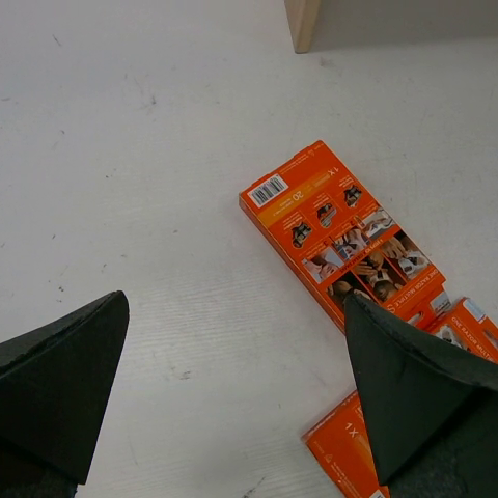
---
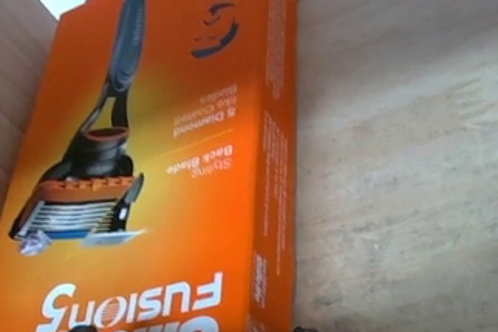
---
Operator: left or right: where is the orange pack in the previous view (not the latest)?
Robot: Right
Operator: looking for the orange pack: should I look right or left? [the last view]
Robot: Left
